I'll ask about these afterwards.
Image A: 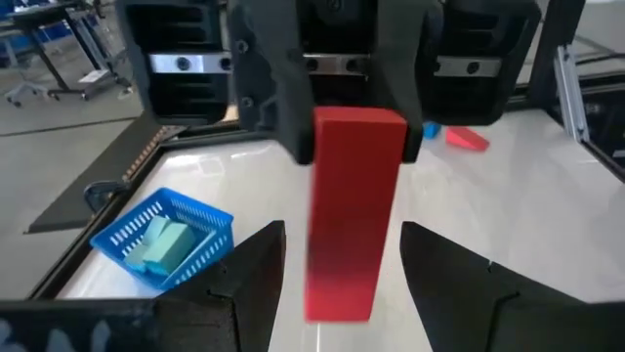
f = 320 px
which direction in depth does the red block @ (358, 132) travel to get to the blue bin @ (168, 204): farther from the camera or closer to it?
farther

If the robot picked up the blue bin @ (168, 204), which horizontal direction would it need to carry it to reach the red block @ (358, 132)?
right

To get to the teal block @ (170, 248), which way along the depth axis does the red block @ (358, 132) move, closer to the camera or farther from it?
farther

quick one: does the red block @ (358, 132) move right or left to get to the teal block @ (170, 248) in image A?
left

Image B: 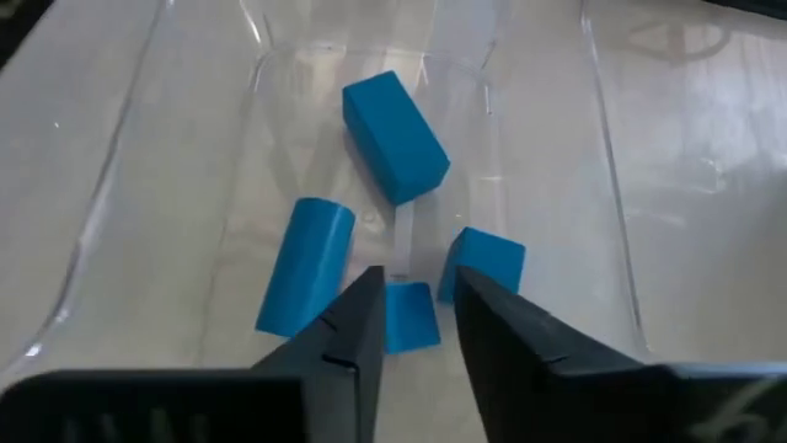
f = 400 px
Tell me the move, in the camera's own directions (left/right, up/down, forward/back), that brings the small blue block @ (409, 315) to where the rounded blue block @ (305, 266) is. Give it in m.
left 0.040 metres, up 0.020 metres, back 0.005 metres

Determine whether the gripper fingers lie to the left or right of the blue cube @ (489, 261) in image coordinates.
left

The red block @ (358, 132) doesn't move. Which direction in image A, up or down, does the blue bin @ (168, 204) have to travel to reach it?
up

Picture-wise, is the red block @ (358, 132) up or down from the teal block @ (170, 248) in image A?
up

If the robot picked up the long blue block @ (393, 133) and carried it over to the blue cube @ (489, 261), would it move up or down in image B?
down

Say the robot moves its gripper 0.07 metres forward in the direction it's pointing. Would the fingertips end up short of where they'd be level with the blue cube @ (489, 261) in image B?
no

